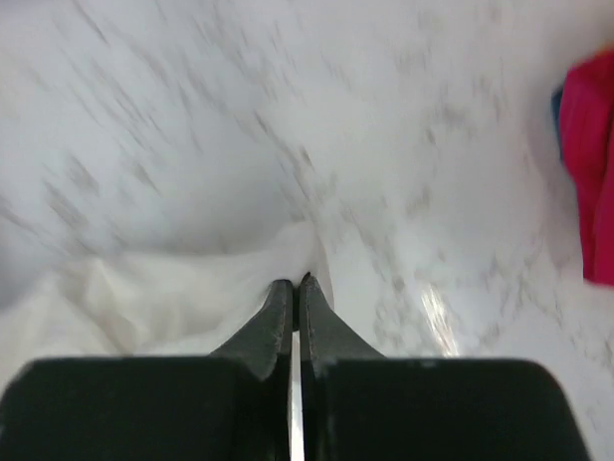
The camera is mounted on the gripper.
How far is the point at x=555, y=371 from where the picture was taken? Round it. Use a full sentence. In camera coordinates, the point at x=555, y=371 has a depth of 34 cm.
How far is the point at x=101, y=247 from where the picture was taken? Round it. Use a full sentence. In camera coordinates, the point at x=101, y=247 has a depth of 41 cm.
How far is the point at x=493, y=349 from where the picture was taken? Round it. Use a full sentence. In camera coordinates, the point at x=493, y=349 has a depth of 35 cm.
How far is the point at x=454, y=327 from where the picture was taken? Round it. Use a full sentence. In camera coordinates, the point at x=454, y=327 has a depth of 35 cm.
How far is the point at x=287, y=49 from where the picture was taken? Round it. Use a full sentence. In camera coordinates, the point at x=287, y=49 has a depth of 39 cm.
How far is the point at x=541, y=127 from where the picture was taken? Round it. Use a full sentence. In camera coordinates, the point at x=541, y=127 has a depth of 36 cm.
